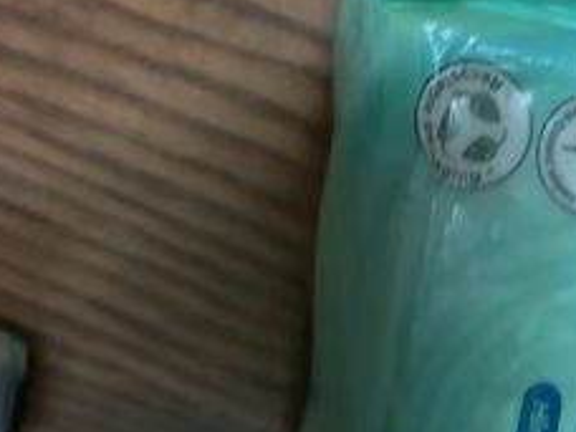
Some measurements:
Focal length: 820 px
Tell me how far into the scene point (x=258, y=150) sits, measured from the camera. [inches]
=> The camera sees point (x=258, y=150) at a depth of 4.8 in.
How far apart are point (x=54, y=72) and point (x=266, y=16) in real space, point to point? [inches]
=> The direct distance between point (x=54, y=72) and point (x=266, y=16) works out to 1.2 in.
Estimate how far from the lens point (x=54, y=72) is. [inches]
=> From where the picture was taken, point (x=54, y=72) is about 5.0 in away.
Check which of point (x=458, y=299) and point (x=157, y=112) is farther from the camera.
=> Between point (x=157, y=112) and point (x=458, y=299), the one that lies farther from the camera is point (x=157, y=112).
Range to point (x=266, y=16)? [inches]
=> Point (x=266, y=16) is at a depth of 4.8 in.
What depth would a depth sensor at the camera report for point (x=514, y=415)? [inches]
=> From where the picture was taken, point (x=514, y=415) is about 3.4 in away.
